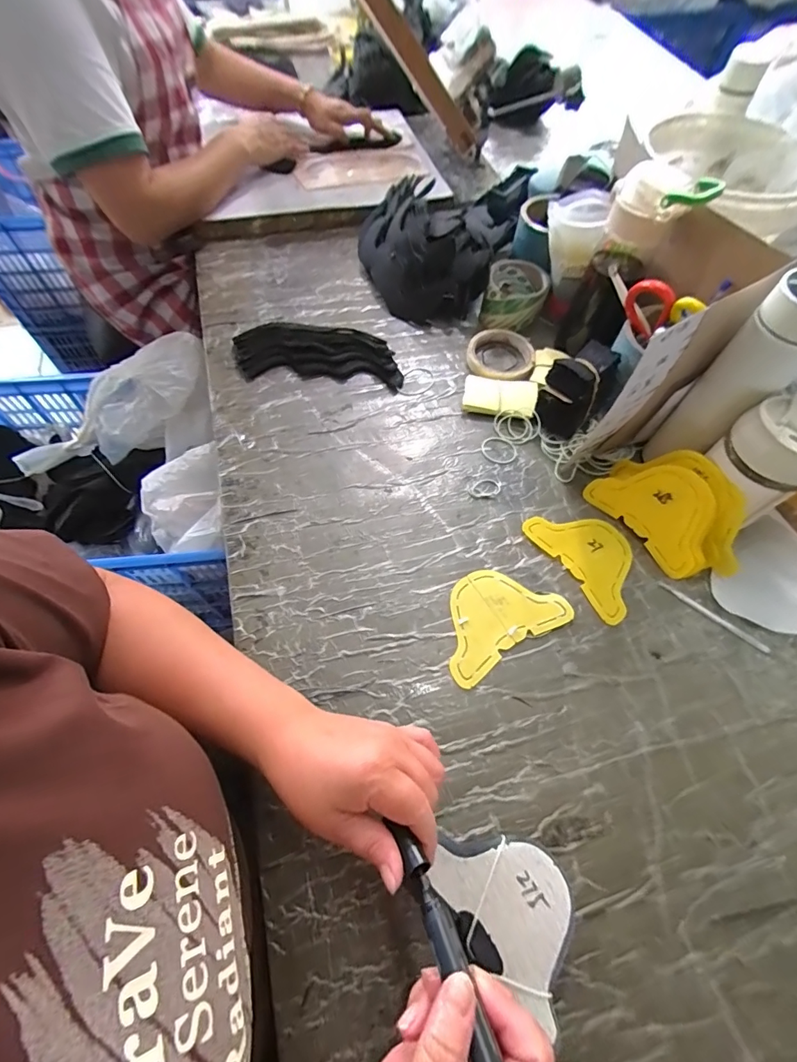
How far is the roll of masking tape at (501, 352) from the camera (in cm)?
63.2
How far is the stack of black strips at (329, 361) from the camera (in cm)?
62.7
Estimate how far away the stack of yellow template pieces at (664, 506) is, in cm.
48.9
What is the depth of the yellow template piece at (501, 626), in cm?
45.9
